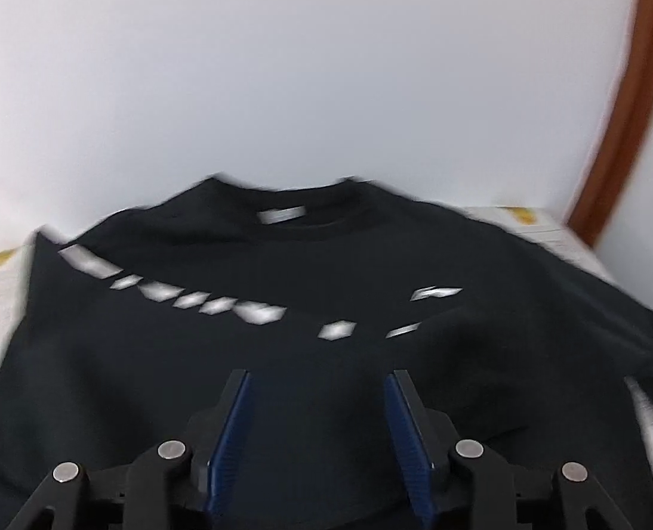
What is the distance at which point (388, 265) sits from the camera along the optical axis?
1.182 ft

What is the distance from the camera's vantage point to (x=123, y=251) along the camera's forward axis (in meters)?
0.321

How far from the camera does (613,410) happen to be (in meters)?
0.222

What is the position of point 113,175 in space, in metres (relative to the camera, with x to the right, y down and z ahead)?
(-0.240, -0.104, 0.357)

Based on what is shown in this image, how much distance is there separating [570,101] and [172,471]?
2.041 feet

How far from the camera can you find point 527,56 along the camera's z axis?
371 millimetres

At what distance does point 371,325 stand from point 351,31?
0.293m

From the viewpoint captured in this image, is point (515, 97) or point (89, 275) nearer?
point (89, 275)

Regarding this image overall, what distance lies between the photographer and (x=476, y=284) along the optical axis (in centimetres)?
34.8

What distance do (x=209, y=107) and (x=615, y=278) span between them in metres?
0.685

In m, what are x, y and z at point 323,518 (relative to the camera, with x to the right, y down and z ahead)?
(-0.001, 0.150, 0.180)

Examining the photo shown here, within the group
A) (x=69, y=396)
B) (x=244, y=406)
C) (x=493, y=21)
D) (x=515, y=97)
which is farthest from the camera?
(x=515, y=97)

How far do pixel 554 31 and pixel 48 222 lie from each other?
2.309 ft

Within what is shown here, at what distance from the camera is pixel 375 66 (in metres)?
0.355

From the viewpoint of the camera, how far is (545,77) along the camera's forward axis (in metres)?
0.395

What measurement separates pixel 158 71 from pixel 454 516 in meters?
0.394

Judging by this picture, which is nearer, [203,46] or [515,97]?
[203,46]

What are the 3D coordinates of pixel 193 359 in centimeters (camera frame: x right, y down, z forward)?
(-9.9, 7.0, 25.3)

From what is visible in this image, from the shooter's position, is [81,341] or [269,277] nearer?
[81,341]

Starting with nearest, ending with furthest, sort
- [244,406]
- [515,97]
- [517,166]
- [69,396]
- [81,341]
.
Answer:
[244,406]
[69,396]
[81,341]
[515,97]
[517,166]

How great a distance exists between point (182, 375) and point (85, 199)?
26.9cm

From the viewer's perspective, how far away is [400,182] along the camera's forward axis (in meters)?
0.470

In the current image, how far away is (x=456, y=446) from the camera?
7.6 centimetres
